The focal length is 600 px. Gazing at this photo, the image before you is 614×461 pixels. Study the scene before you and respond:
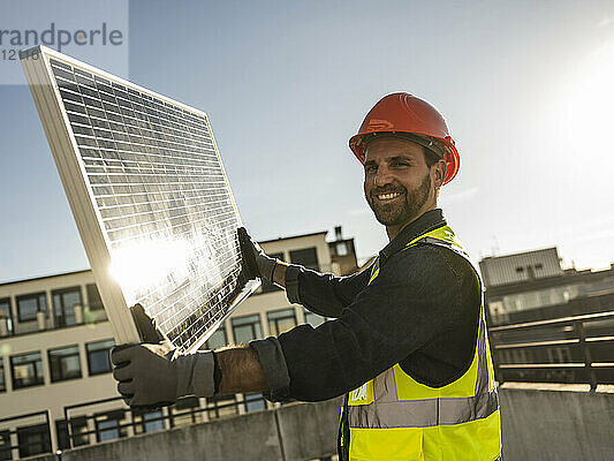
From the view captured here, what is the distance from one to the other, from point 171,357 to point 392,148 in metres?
1.26

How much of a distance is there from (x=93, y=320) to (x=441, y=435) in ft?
116

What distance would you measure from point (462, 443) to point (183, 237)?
3.92 ft

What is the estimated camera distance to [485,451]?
2089 mm

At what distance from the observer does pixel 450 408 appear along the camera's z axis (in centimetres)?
201

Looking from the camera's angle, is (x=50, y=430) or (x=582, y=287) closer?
(x=50, y=430)

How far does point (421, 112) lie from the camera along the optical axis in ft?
7.98

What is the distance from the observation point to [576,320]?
752cm

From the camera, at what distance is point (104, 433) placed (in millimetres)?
32291

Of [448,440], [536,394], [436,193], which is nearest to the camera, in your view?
[448,440]

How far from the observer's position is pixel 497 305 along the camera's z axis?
119 ft

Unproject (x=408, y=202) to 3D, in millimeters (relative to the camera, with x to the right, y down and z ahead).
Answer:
(396, -110, 2344)

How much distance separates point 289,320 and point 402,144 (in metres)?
33.1

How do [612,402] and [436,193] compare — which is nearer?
[436,193]

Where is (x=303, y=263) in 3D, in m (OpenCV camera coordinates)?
(-0.21, 1.98, 36.06)

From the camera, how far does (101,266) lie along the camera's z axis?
1497 millimetres

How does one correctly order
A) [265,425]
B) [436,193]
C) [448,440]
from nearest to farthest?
[448,440] → [436,193] → [265,425]

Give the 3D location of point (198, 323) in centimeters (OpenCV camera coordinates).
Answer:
(-36, 31, 202)

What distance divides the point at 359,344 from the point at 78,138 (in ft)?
3.07

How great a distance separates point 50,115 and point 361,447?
1.48 m

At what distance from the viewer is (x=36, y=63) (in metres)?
1.49

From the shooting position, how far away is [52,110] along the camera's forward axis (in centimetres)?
151

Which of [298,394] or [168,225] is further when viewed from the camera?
[168,225]
